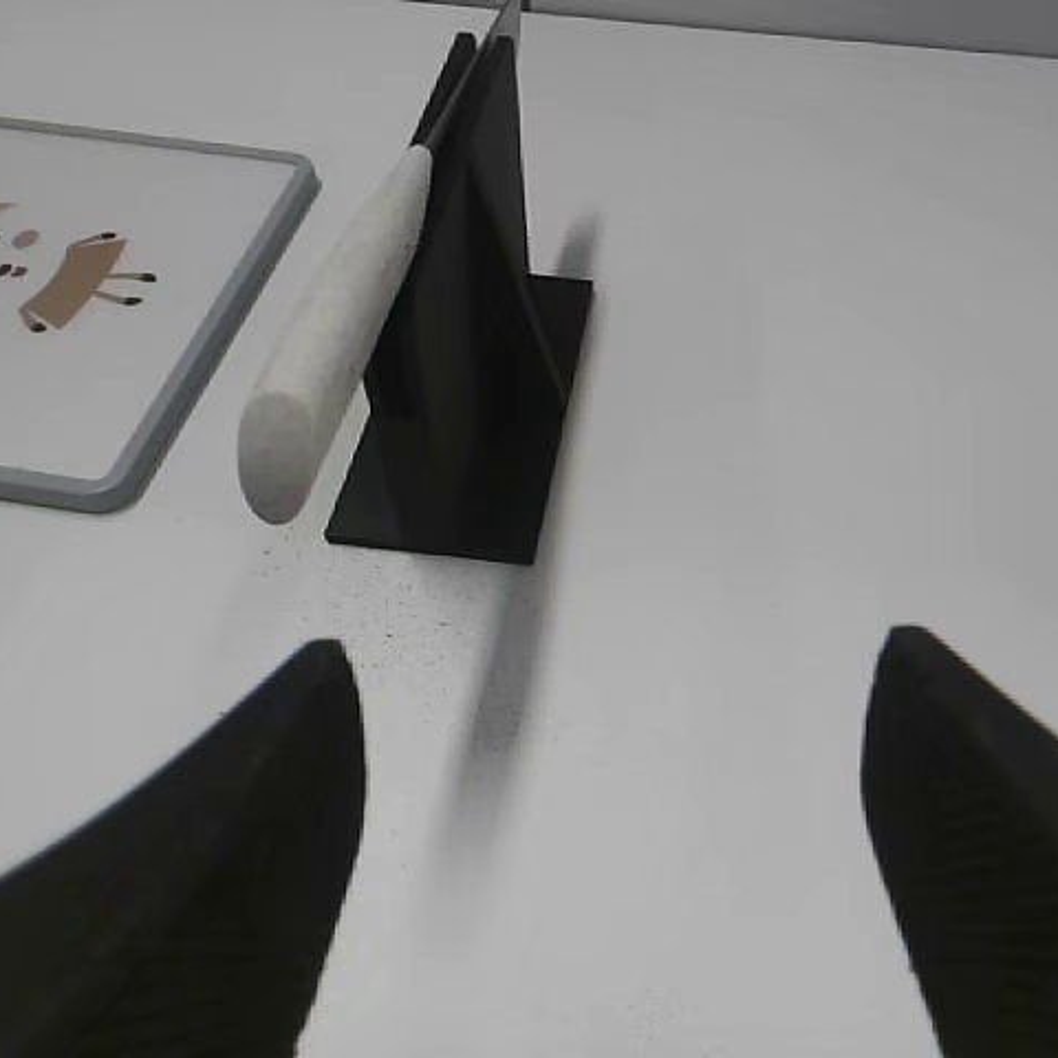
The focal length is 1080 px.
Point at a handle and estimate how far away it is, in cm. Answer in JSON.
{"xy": [298, 406], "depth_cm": 24.7}
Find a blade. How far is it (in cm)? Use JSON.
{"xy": [439, 133], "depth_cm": 35.7}
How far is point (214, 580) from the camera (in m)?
0.395
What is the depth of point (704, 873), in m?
0.331
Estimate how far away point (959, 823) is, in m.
0.094
